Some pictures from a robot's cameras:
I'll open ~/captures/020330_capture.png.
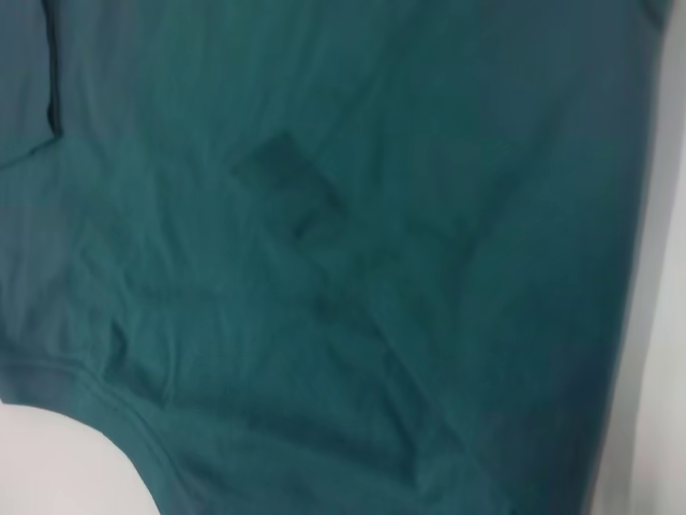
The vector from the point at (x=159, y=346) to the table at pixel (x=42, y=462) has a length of 11.0 cm.
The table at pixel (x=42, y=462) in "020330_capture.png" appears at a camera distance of 35.4 cm.
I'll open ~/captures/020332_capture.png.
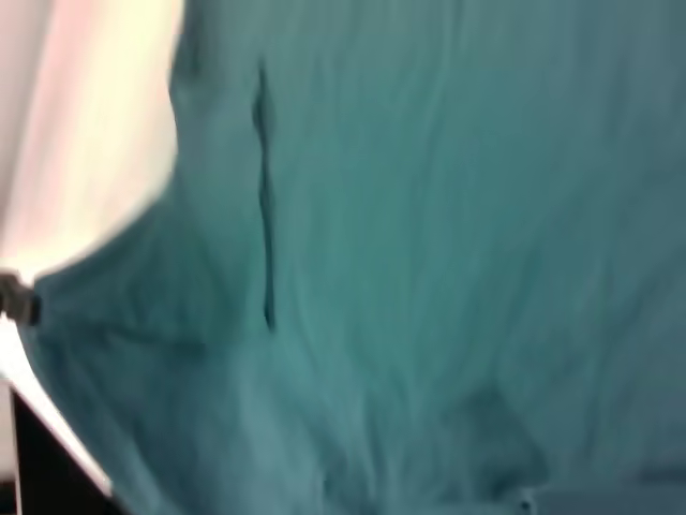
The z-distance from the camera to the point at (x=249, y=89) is 46.8 cm.
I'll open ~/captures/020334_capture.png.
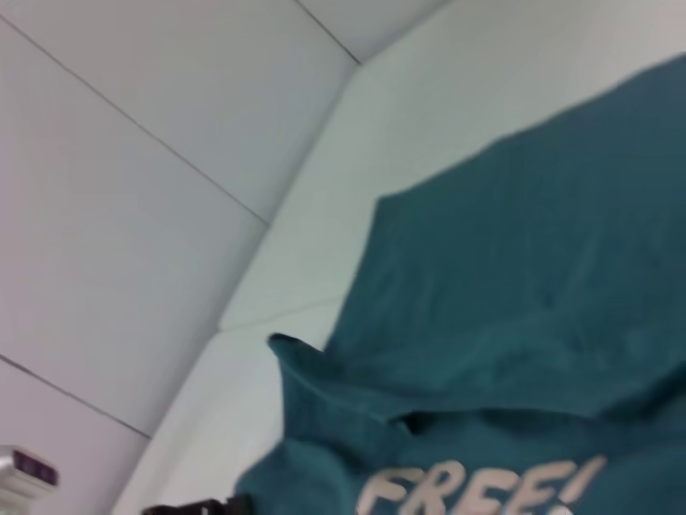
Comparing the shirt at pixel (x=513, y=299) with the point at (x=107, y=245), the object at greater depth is the point at (x=107, y=245).
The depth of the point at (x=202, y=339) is 97.0 cm.
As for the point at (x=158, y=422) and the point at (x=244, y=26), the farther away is the point at (x=244, y=26).
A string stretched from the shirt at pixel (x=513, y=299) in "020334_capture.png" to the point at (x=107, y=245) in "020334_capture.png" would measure 63.6 cm.
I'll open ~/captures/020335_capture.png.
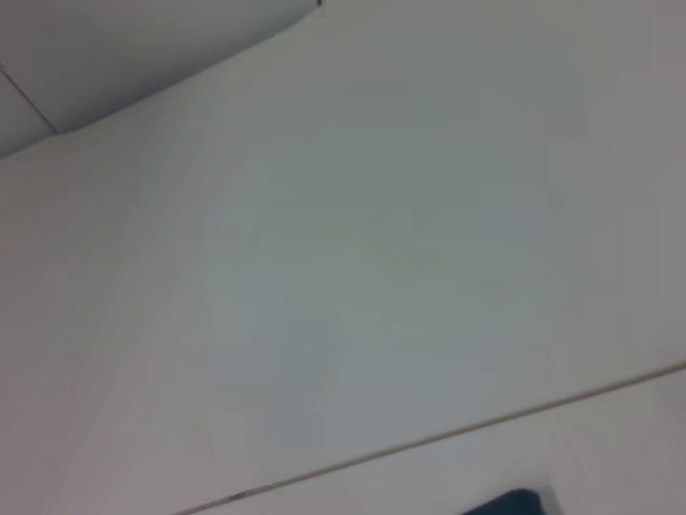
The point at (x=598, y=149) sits 44.2 cm from the camera.
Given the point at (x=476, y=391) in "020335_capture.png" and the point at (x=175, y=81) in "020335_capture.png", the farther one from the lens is the point at (x=175, y=81) in "020335_capture.png".
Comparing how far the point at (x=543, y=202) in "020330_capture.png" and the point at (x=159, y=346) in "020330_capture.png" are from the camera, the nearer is the point at (x=543, y=202) in "020330_capture.png".
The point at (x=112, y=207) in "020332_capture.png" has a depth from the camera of 59.6 cm.
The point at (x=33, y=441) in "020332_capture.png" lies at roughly 76.9 cm from the camera.
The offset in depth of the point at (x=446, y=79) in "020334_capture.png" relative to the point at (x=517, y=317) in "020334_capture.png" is 40.4 cm.
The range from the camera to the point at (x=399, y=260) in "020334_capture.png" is 65.5 cm.
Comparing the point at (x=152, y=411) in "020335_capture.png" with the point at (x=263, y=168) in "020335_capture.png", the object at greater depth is the point at (x=263, y=168) in "020335_capture.png".
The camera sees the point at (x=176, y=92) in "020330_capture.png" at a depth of 32.3 cm.
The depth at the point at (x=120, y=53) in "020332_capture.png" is 63.2 cm.
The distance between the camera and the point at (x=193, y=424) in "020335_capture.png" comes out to 42.4 cm.
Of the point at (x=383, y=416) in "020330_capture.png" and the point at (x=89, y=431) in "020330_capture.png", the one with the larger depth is the point at (x=89, y=431) in "020330_capture.png".
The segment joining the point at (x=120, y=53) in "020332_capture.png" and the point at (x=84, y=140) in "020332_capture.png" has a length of 9.6 cm.
